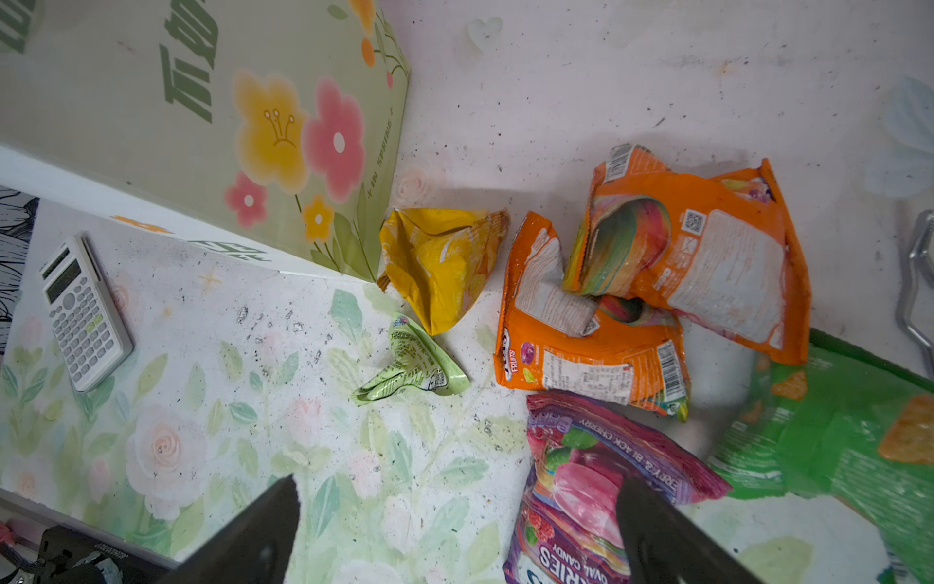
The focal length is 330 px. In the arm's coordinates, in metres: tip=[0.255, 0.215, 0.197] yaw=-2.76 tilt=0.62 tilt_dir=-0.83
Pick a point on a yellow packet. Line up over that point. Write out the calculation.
Yellow packet: at (439, 244)
Going straight down, the gripper lands at: (509, 397)
Offset right in the picture ~ -0.033 m
Offset up in the picture ~ 0.100 m
Picture right, in the arm's axes = (cos(yaw), sin(yaw)) = (cos(-2.76), sin(-2.76)) = (-0.928, -0.372)
Picture up, in the arm's axes = (-sin(yaw), cos(yaw)) = (0.372, -0.928)
Move = offset right * picture right + offset up * picture up = -0.033 * (-0.928, -0.372) + 0.100 * (0.372, -0.928) = (0.068, -0.081) m
New position = tip + move = (0.255, 0.215) + (0.068, -0.081) = (0.323, 0.134) m
Distance to move = sqrt(0.068**2 + (-0.081)**2) = 0.106 m
Lined up before moving (within 0.02 m)? 0.106 >= 0.02, so no
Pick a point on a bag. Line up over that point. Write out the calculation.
Bag: at (686, 242)
Going straight down, the gripper lands at: (509, 397)
Offset right in the picture ~ 0.109 m
Offset up in the picture ~ 0.095 m
Picture right, in the arm's axes = (cos(yaw), sin(yaw)) = (cos(-2.76), sin(-2.76)) = (-0.928, -0.372)
Picture up, in the arm's axes = (-sin(yaw), cos(yaw)) = (0.372, -0.928)
Move = offset right * picture right + offset up * picture up = 0.109 * (-0.928, -0.372) + 0.095 * (0.372, -0.928) = (-0.066, -0.129) m
New position = tip + move = (0.255, 0.215) + (-0.066, -0.129) = (0.189, 0.086) m
Distance to move = sqrt((-0.066)**2 + (-0.129)**2) = 0.145 m
Lined up before moving (within 0.02 m)? 0.145 >= 0.02, so no
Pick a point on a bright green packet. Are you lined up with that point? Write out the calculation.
Bright green packet: at (423, 368)
Going straight down, the gripper lands at: (509, 397)
Offset right in the picture ~ -0.063 m
Offset up in the picture ~ 0.025 m
Picture right, in the arm's axes = (cos(yaw), sin(yaw)) = (cos(-2.76), sin(-2.76)) = (-0.928, -0.372)
Picture up, in the arm's axes = (-sin(yaw), cos(yaw)) = (0.372, -0.928)
Move = offset right * picture right + offset up * picture up = -0.063 * (-0.928, -0.372) + 0.025 * (0.372, -0.928) = (0.068, 0.000) m
New position = tip + move = (0.255, 0.215) + (0.068, 0.000) = (0.323, 0.215) m
Distance to move = sqrt(0.068**2 + 0.000**2) = 0.068 m
Lined up (within 0.02 m)? 0.068 >= 0.02, so no
